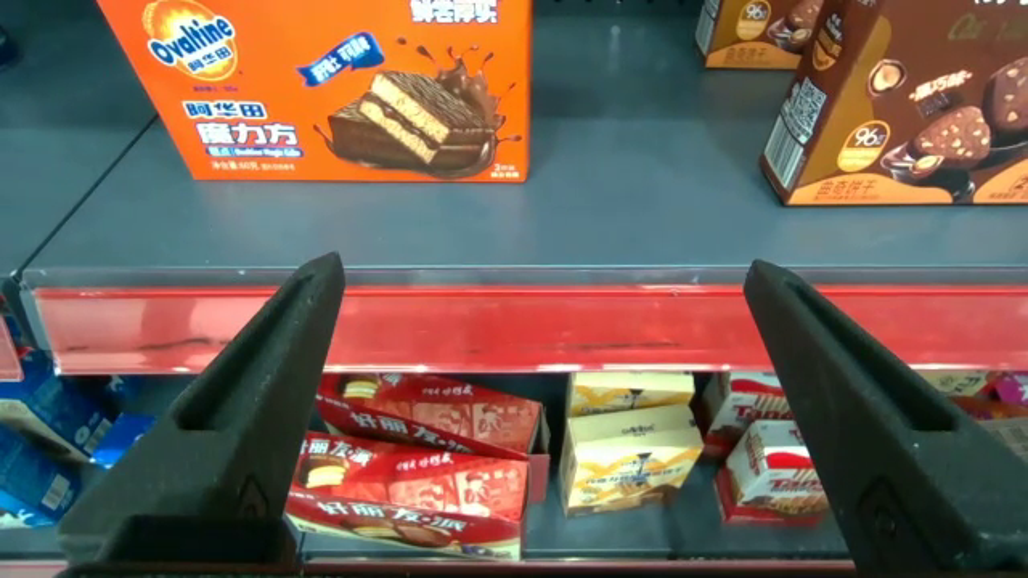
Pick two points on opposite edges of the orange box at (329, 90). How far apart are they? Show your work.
Physical size ≈ 19.3 cm
Opposite edges: (148, 90), (529, 90)
Size in the image = 529 − 148 = 381 px
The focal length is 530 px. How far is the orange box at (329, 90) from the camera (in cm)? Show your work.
Distance from the camera = focal length × physical size / size in the image = 530 × 19.3 / 381 = 26.8 cm
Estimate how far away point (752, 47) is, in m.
0.377
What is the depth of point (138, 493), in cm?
6.3
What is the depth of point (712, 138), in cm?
32.0
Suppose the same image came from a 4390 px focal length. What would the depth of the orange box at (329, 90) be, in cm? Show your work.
Distance from the camera = focal length × physical size / size in the image = 4390 × 19.3 / 381 = 222.4 cm
